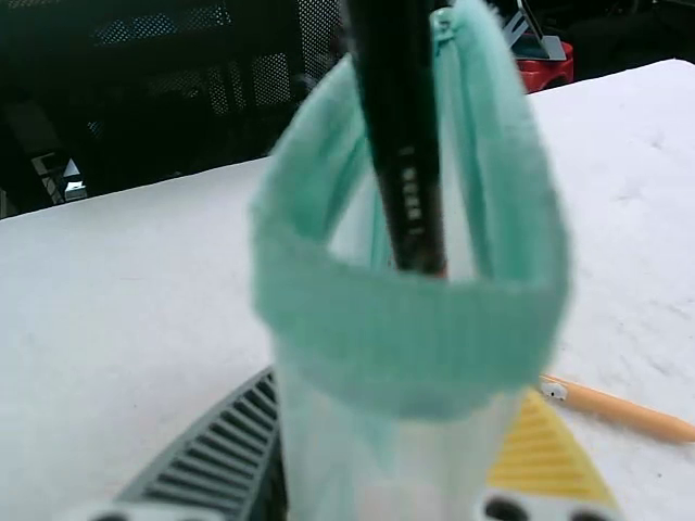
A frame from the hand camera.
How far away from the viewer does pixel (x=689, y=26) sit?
around 1.709 meters
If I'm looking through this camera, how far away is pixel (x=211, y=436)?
around 0.118 meters
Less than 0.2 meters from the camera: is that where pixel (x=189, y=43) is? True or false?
false
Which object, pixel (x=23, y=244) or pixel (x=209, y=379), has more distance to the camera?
pixel (x=23, y=244)
